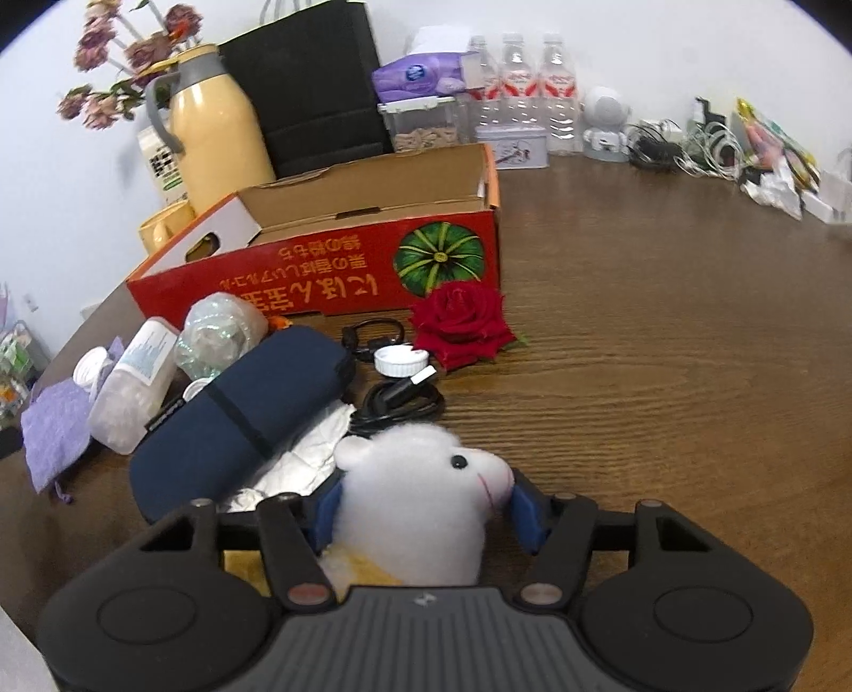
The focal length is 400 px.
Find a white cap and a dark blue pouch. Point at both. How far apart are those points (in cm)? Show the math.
White cap: at (401, 361), depth: about 21.5 cm
Dark blue pouch: at (235, 421), depth: about 17.2 cm
Difference across the image: about 8.3 cm
Depth difference = 21.5 - 17.2 = 4.3 cm
Straight-line distance = sqrt(difference across the image^2 + depth difference^2) = sqrt(8.3^2 + 4.3^2) = 9.3 cm
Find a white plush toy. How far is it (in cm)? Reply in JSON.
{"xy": [421, 501], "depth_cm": 10.7}
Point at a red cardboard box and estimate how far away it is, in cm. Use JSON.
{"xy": [320, 277], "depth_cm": 26.0}
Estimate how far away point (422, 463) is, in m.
0.114
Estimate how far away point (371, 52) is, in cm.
44.4
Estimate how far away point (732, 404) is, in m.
0.173
